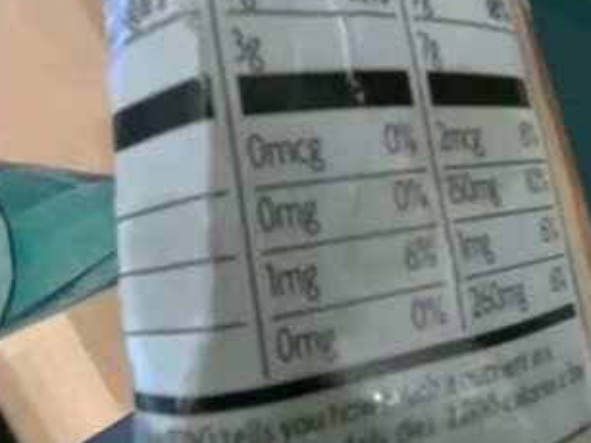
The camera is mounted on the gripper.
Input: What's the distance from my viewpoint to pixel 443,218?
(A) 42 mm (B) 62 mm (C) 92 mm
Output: B
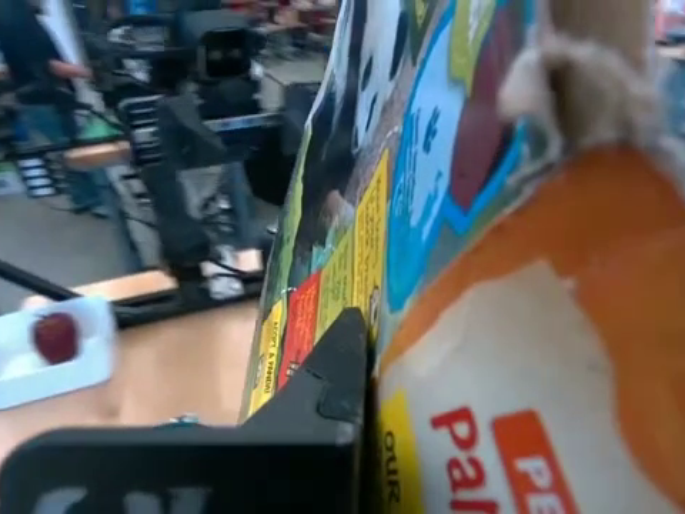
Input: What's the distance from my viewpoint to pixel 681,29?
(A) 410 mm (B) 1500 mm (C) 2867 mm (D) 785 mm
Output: C
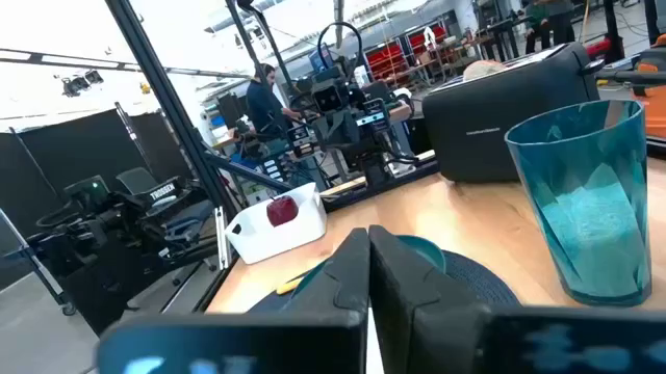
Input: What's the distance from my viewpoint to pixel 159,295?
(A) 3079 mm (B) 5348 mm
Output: A
